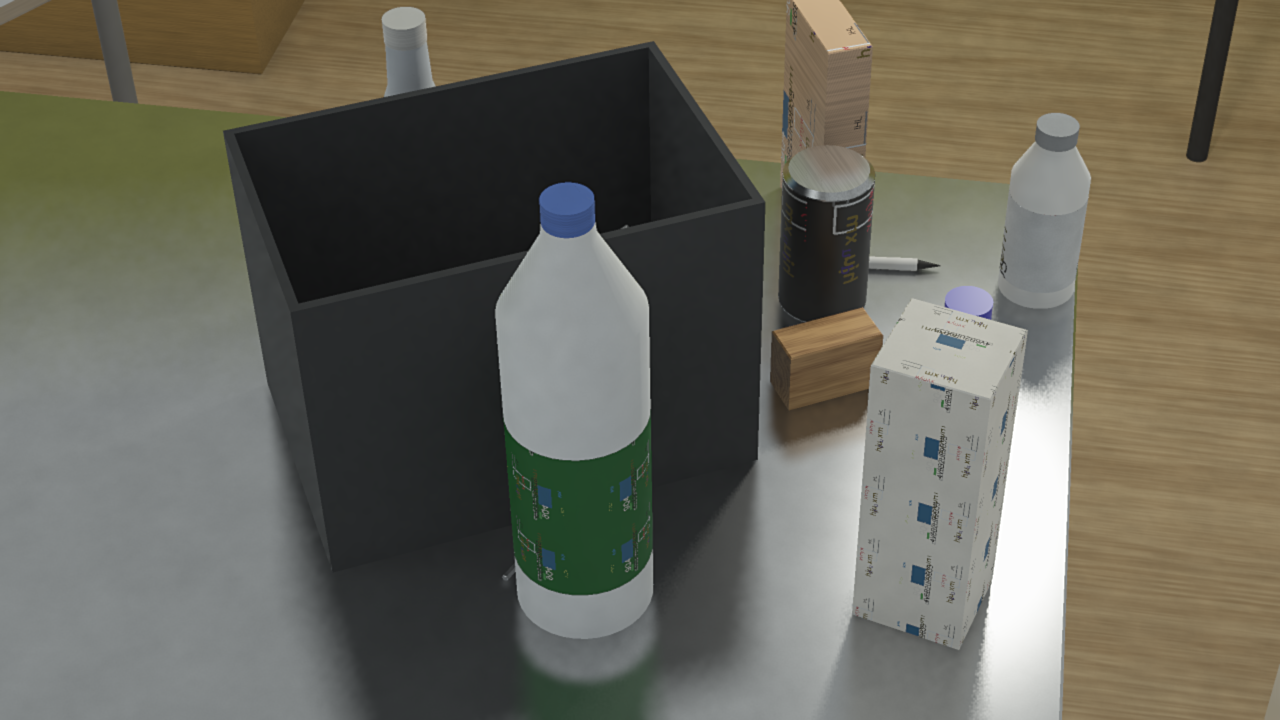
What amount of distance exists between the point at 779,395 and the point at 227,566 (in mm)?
403

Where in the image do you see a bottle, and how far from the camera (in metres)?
(1045, 217), 1.492 metres

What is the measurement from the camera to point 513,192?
1458mm

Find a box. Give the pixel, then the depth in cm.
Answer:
(935,470), 120.8 cm

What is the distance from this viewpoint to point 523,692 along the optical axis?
1.273m

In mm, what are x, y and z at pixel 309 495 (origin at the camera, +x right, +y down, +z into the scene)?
(-220, 90, 1381)

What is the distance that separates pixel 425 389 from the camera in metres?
1.282

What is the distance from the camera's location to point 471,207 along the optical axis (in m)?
1.453

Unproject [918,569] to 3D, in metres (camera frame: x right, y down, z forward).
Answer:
(0.170, 0.128, 1.265)

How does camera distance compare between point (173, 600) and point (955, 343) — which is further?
point (173, 600)

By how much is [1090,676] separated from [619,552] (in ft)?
3.144

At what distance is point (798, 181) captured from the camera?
4.810 feet

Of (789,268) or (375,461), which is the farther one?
(789,268)

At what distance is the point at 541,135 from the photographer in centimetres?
143.6

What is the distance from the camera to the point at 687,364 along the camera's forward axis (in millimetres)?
1347

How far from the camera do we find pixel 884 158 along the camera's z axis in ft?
9.062

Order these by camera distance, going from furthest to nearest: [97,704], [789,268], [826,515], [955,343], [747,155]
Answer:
[747,155] > [789,268] > [826,515] > [97,704] > [955,343]

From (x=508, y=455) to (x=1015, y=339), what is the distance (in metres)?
0.307

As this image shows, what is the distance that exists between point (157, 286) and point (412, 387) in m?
0.388
